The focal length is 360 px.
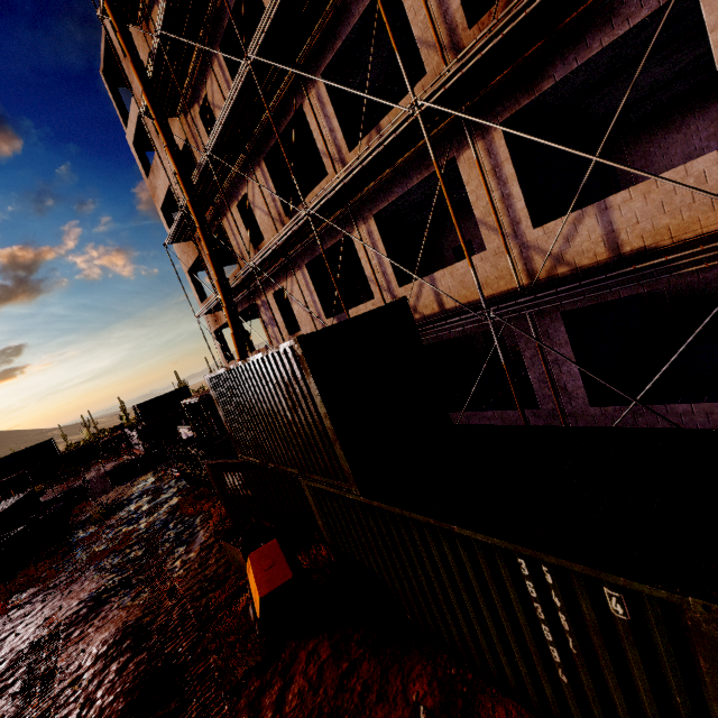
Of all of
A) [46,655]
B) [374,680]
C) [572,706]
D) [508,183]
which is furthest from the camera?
[46,655]

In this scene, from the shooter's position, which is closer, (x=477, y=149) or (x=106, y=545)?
(x=477, y=149)

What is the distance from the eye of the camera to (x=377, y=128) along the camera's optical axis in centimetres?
918

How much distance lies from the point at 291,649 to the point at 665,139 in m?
20.5

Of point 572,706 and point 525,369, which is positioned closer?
point 572,706

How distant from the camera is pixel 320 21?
9.02 metres

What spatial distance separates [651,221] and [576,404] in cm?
386

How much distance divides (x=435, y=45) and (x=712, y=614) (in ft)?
31.9

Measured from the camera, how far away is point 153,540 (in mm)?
14383

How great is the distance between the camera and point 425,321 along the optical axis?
9.92 meters

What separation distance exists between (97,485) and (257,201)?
29860 mm

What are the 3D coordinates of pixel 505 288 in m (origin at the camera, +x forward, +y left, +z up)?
(8.25, -3.36, 1.61)

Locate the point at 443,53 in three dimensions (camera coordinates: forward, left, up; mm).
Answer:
(7227, -1705, 6154)

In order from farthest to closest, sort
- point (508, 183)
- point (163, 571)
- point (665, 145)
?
point (665, 145), point (163, 571), point (508, 183)

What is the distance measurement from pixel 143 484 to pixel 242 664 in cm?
2196

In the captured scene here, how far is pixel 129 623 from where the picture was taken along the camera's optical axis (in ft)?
28.8

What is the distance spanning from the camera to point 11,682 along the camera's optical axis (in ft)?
28.7

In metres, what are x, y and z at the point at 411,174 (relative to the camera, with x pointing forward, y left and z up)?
(8.95, -1.30, 4.60)

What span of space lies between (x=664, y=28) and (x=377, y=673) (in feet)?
41.6

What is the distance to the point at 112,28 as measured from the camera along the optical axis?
18094 mm

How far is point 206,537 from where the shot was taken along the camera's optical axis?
40.7 ft

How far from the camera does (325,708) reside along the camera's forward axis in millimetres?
5340

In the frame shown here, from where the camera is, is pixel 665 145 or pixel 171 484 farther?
pixel 171 484
